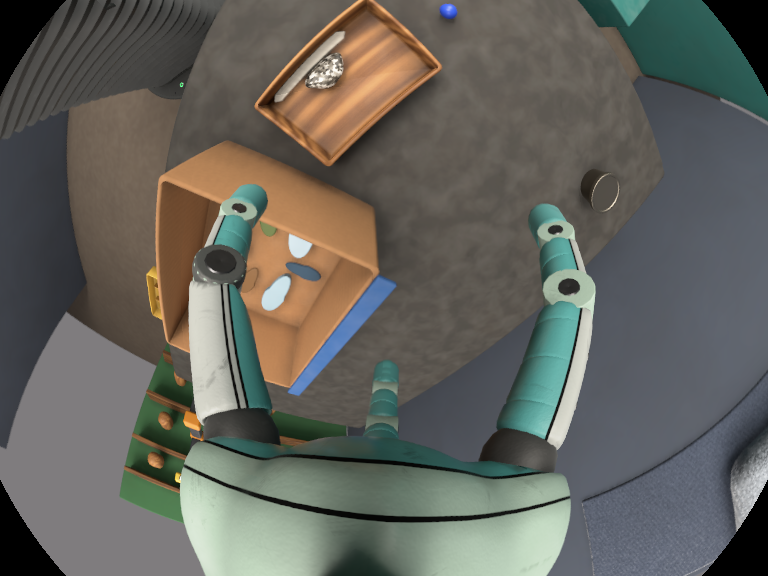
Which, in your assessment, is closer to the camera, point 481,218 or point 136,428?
point 481,218

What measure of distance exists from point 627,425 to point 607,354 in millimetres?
272

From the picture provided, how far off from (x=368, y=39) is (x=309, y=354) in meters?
0.524

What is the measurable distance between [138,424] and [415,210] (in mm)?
2208

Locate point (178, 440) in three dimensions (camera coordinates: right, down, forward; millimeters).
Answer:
(-1468, 1090, 1202)

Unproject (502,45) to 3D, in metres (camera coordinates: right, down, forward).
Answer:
(0.184, -0.378, 0.245)

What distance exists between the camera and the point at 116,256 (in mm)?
1207

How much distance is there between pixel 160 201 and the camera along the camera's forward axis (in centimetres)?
21.6

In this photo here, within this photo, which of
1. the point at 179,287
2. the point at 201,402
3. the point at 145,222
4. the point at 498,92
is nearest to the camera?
the point at 201,402

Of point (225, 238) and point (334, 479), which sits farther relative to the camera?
point (225, 238)

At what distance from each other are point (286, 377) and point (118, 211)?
174.0 centimetres

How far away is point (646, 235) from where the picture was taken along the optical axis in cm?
61.2

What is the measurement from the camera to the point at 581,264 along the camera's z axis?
2.72 inches

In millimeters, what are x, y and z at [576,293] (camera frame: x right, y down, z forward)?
(56, 2, 61)

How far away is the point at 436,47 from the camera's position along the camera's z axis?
0.846ft

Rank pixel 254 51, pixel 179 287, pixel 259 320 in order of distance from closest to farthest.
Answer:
pixel 254 51
pixel 179 287
pixel 259 320

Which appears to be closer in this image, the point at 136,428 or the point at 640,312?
the point at 640,312

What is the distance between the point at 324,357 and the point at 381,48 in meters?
0.498

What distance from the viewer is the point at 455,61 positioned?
10.74 inches

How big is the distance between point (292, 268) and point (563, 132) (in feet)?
1.966

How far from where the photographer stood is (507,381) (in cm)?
100.9

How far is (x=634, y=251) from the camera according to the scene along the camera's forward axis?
25.78 inches

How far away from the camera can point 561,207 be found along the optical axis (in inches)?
17.61
